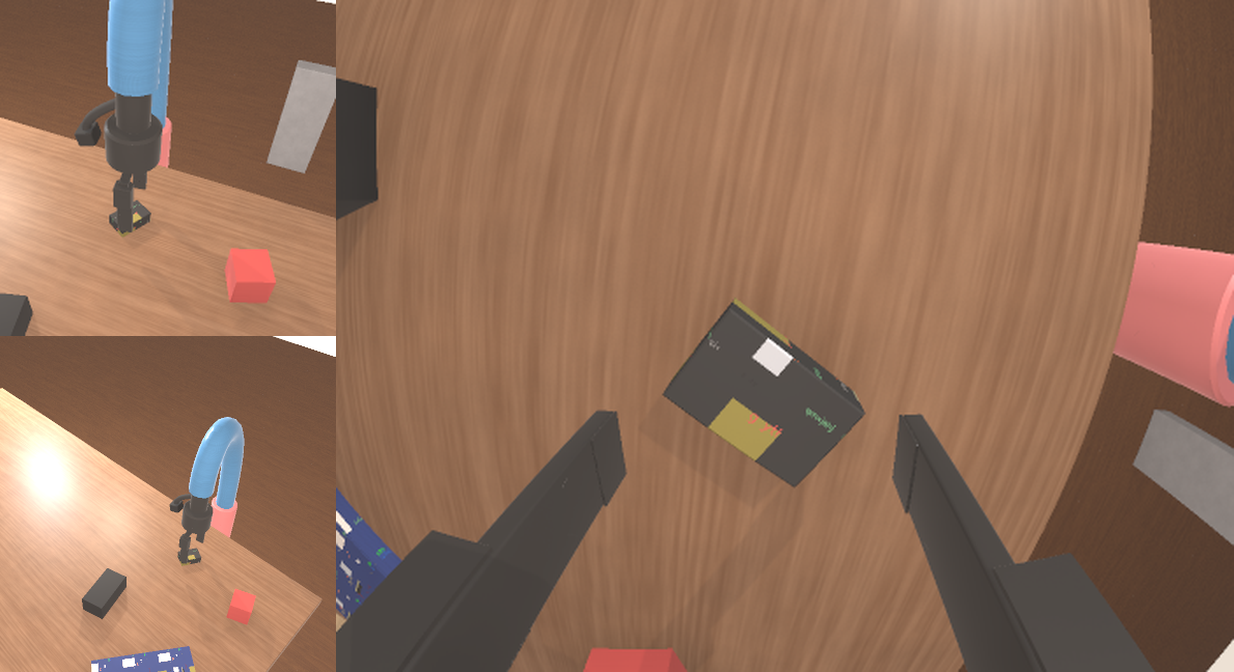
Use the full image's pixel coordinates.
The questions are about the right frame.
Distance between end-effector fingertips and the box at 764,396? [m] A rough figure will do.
Looks like 0.02 metres.
